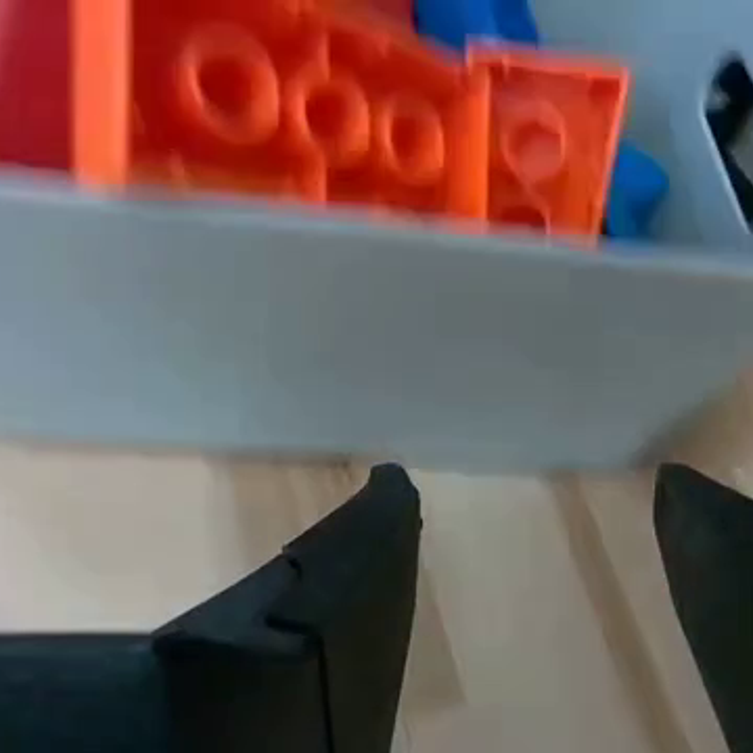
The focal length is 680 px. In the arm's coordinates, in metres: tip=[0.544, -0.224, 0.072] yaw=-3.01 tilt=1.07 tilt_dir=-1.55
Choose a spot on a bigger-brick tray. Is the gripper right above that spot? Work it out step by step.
Bigger-brick tray: at (323, 314)
Where the gripper would land: (477, 615)
Error right in the image: about -0.038 m
Error up in the image: about 0.023 m
Image right, in the arm's axes = (cos(yaw), sin(yaw)) = (cos(-3.01), sin(-3.01)) = (-0.991, -0.131)
Image up, in the arm's axes = (-sin(yaw), cos(yaw)) = (0.131, -0.991)
Move = error right * image right + error up * image up = -0.038 * (-0.991, -0.131) + 0.023 * (0.131, -0.991) = (0.041, -0.018) m
Goal = tip + move = (0.544, -0.224) + (0.041, -0.018) = (0.585, -0.242) m
Distance to move = sqrt(0.041^2 + (-0.018)^2) = 0.045 m
Lined up (within 0.02 m)? 0.045 >= 0.02, so no
